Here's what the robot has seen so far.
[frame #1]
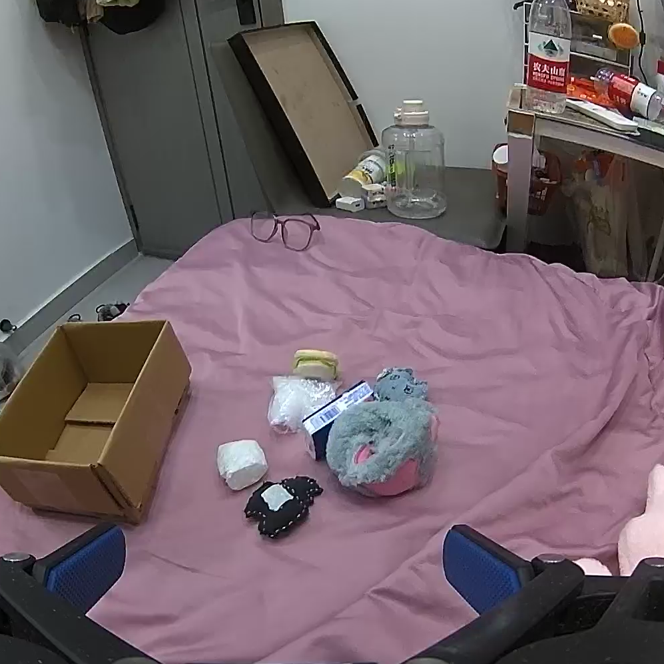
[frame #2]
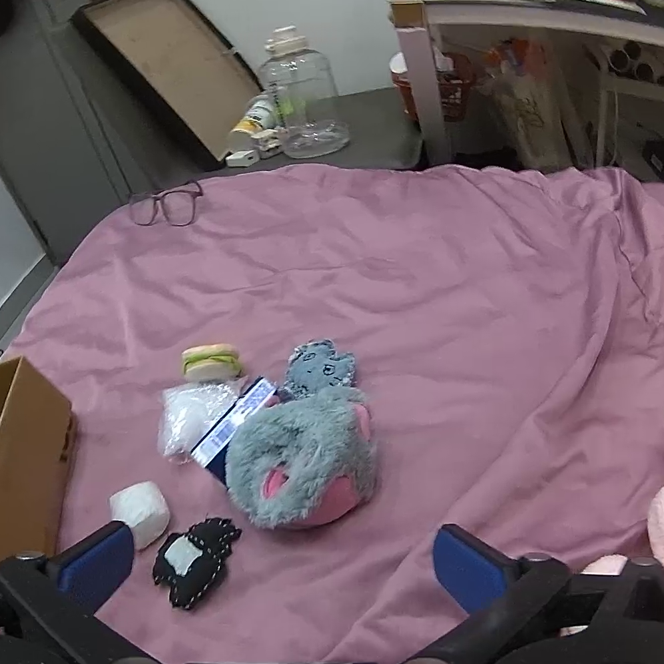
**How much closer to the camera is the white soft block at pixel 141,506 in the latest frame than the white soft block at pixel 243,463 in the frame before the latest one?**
110 mm

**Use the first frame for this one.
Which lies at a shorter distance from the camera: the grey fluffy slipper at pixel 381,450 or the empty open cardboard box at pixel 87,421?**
The grey fluffy slipper

